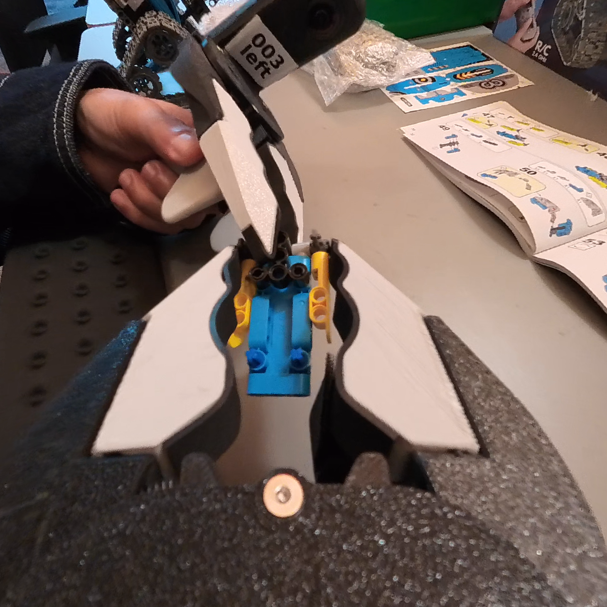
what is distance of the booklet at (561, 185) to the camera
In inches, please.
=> Approximately 10.4 inches.
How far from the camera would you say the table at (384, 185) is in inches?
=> About 11.8 inches.
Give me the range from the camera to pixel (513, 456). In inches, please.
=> Somewhere near 2.5 inches.
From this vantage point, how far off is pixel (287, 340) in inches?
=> It's about 5.1 inches away.
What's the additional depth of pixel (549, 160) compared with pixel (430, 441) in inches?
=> Depth difference is 8.6 inches.
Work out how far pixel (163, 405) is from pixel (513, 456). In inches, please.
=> Around 2.7 inches, point to point.
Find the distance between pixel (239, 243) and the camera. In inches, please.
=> The depth is 5.4 inches.
